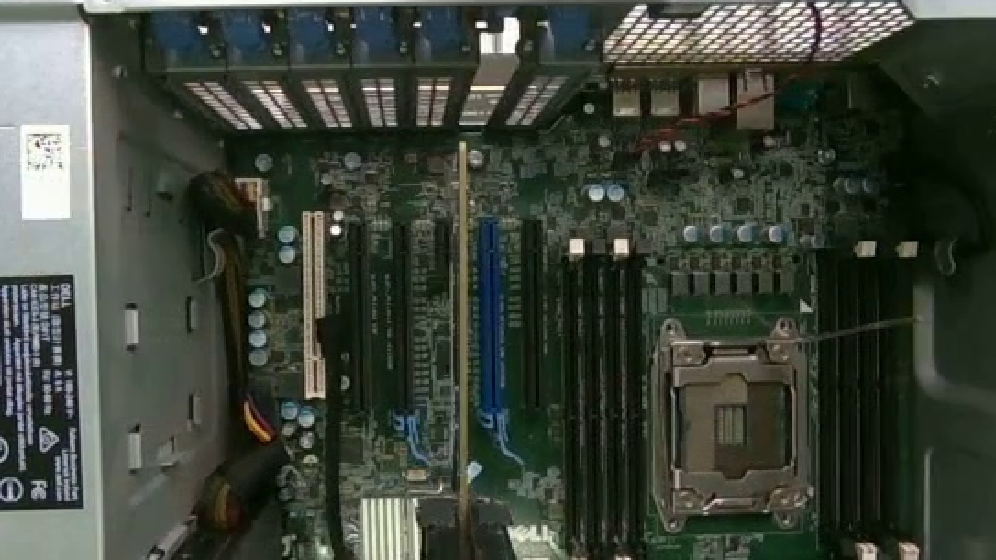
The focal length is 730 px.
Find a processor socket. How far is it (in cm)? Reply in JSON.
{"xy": [729, 399], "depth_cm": 34.5}
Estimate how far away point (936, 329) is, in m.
0.34
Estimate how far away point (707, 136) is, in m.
0.35
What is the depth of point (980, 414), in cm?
31.3
